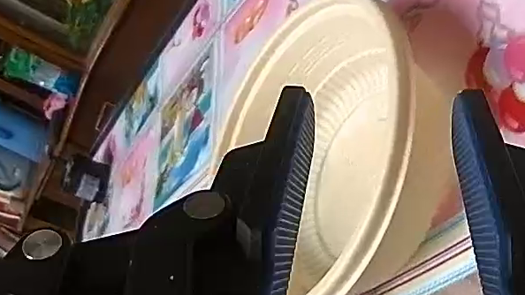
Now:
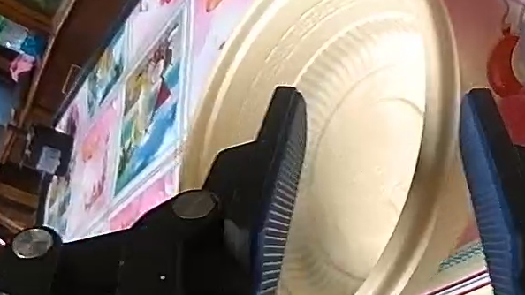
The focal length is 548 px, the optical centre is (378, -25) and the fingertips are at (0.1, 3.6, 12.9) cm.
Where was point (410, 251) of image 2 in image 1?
[383, 212]
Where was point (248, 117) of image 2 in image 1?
[261, 126]
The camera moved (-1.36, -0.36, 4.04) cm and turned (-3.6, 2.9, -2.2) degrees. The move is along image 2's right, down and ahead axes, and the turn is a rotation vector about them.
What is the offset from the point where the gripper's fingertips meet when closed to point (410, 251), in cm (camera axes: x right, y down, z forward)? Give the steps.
Same point in image 1: (383, 212)
Lens distortion: significant, but it mostly cancels in the depth
Corrected for the turn = (383, 212) rotated by (3.6, -2.9, 2.2) degrees = (347, 172)
Disparity in y = 172 - 251 = -79 px
Pixels from centre = 172 - (-25) = 197 px
Depth = (focal length × move down - pixels from centre × move ahead) / disparity = (548 × (-0.36) - 197 × 4.04) / (-79) = (-197.28 - 795.88) / (-79) = -993.16 / (-79) = 12.6 cm
Right of the camera ≈ 0.8 cm
Down from the camera ≈ 7.0 cm
Offset = (right, down, depth) - fingertips = (0.8, 7.0, 12.6) - (0.1, 3.6, 12.9) = (0.7, 3.4, -0.3) cm
If I closed now, would that point be between the fingertips? no
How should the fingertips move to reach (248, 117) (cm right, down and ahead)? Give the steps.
Same point in image 1: (261, 126)
Lens distortion: too large to triangulate
Depth by eye ≈ 21.8 cm
Right of the camera ≈ -5.4 cm
Down from the camera ≈ 5.9 cm
Offset = (right, down, depth) - fingertips = (-5.4, 5.9, 21.8) - (0.1, 3.6, 12.9) = (-5.5, 2.3, 8.9) cm
If I closed now, would that point be between the fingertips? no
